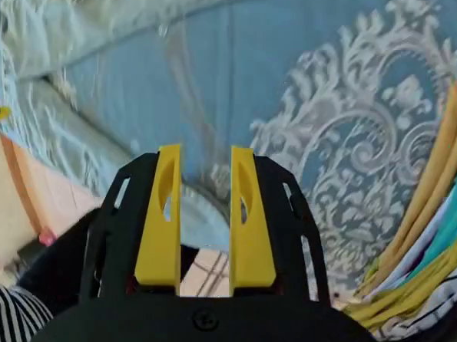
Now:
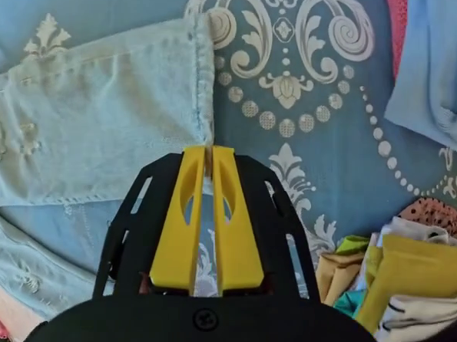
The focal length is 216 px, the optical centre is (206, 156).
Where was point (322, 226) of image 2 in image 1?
[449, 50]
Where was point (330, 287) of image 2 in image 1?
out of view
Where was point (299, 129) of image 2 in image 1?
out of view
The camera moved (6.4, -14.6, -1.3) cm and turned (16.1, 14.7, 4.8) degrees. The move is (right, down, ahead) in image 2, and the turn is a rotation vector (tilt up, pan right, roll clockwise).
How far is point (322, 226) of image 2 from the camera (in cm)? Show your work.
In image 1: (449, 50)
Lens distortion: too large to triangulate
Depth ≈ 19.5 cm
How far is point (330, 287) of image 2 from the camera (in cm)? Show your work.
In image 1: out of view, so can't triangulate
Depth ≈ 18.3 cm
